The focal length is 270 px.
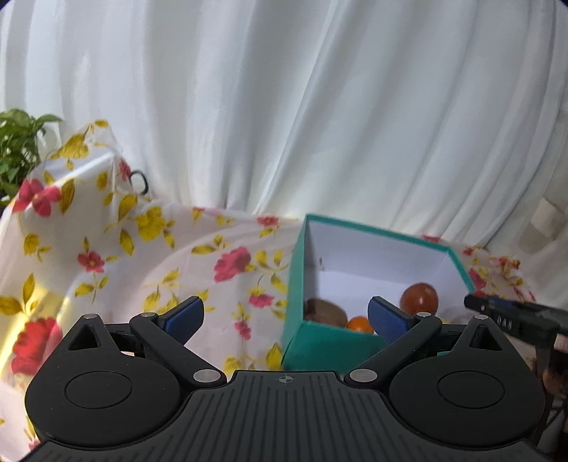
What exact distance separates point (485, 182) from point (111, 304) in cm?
81.5

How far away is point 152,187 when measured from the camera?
1.631ft

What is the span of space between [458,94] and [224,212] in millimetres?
550

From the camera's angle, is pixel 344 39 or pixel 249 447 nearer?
pixel 249 447

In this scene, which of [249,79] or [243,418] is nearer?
[243,418]

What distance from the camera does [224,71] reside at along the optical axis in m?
0.360

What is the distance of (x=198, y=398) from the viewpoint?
2.00 inches

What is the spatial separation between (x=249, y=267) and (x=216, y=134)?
238mm

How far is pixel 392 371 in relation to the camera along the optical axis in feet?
0.205

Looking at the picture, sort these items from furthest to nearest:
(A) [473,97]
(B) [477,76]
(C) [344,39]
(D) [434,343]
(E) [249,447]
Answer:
(A) [473,97] → (B) [477,76] → (C) [344,39] → (D) [434,343] → (E) [249,447]

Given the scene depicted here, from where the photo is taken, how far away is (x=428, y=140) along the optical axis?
47.1 centimetres

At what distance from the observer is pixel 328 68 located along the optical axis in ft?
1.195

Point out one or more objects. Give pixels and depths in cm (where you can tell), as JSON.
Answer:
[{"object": "green plant", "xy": [18, 146]}, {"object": "box", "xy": [296, 281]}, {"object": "flowered cloth", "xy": [142, 249], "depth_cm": 38.7}]

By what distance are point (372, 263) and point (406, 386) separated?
42.2 cm

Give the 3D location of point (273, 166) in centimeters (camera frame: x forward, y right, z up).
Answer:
(49.1, -2.0, 12.8)

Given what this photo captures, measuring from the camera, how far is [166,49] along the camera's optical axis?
1.084 feet

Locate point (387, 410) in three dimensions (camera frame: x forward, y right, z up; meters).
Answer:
(0.047, 0.023, -0.039)

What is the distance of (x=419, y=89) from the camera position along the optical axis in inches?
15.83
